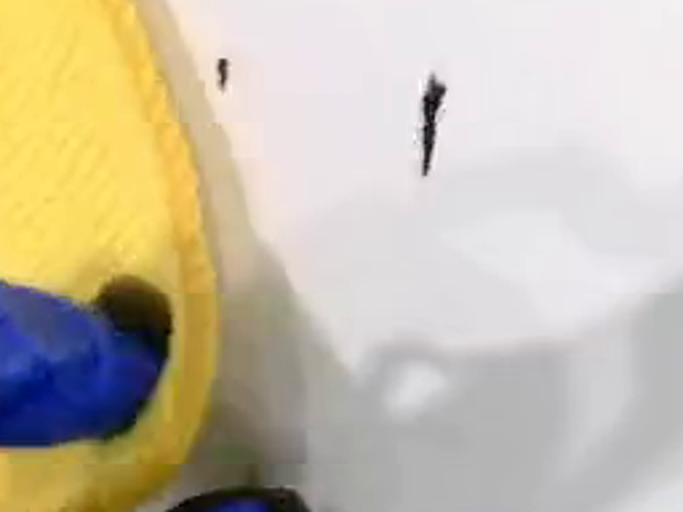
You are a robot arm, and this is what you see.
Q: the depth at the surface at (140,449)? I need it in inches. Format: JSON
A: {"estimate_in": 6.1}
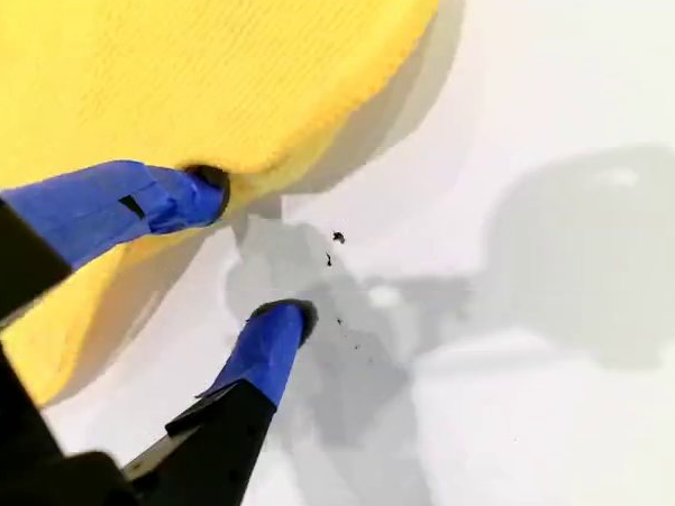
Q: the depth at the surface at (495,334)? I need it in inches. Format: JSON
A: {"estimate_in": 5.3}
